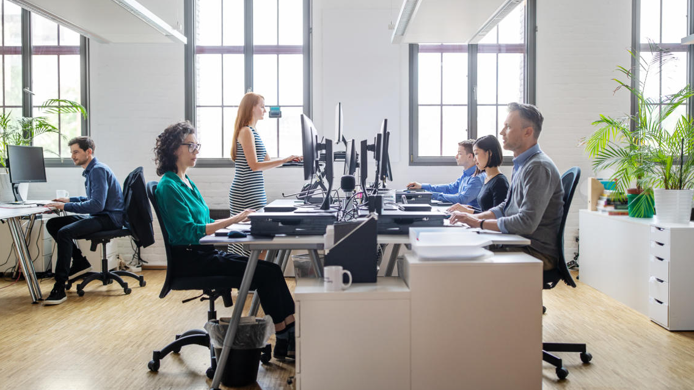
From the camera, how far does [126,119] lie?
5.21 metres

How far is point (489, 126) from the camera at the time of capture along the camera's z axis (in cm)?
535

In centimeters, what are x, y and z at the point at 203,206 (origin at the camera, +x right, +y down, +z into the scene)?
(-76, 6, 271)

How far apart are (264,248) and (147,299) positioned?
232 cm

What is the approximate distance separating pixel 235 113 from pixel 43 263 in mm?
2331

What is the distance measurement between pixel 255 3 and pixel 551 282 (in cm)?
422

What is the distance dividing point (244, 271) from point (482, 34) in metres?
2.80

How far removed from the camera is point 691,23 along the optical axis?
5219 millimetres

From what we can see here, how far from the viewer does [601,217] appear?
395 centimetres

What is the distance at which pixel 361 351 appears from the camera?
191 cm

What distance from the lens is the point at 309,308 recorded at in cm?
191

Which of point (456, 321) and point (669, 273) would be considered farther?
point (669, 273)

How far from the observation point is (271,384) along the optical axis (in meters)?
2.39

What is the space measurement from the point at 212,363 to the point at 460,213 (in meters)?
1.41

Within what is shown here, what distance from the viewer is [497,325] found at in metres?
1.93

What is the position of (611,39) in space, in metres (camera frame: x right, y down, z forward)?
(2.65, -1.55, 5.08)

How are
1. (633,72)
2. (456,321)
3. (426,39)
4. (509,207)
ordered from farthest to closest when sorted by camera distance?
(633,72) → (426,39) → (509,207) → (456,321)

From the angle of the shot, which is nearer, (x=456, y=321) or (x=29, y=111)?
(x=456, y=321)

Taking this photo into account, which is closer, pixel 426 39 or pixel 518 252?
pixel 518 252

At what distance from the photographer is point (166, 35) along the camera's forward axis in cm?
403

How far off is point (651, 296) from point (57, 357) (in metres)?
3.54

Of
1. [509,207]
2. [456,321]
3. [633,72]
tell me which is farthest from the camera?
[633,72]

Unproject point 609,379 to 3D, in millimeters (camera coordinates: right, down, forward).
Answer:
(1234, 866, 2393)
